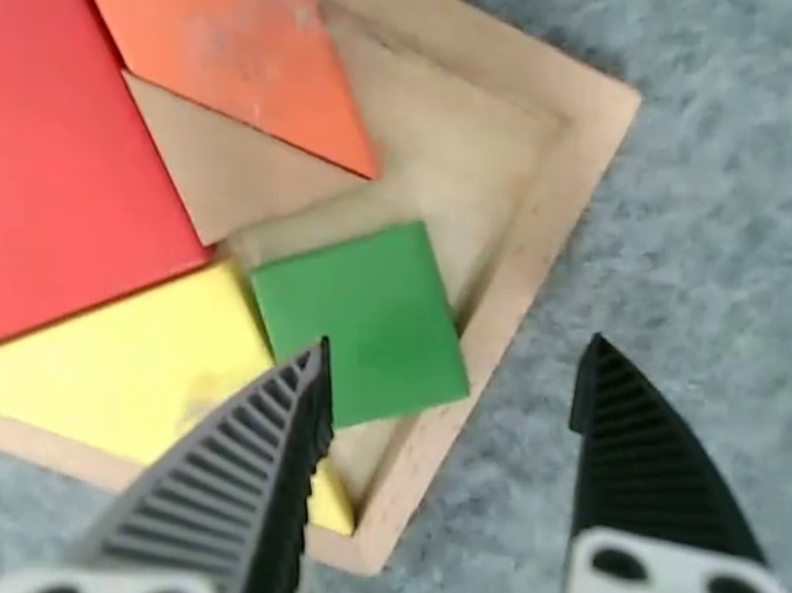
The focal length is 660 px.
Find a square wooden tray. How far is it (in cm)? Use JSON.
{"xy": [581, 144], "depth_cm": 12.4}
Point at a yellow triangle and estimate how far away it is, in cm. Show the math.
Position in the image: (111, 369)
Edge pixels: (82, 314), (137, 462)
Size in the image = sqrt((137 - 82)**2 + (462 - 314)**2) = 158 px
Physical size ~ 3.4 cm
Depth = focal length * physical size / size in the image = 660 * 3.4 / 158 = 14.2 cm
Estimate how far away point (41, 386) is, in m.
0.135
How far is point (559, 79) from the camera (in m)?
0.121
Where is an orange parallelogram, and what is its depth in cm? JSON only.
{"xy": [231, 41], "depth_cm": 11.7}
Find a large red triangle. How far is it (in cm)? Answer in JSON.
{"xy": [40, 188], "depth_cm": 12.3}
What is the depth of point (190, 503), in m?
0.085
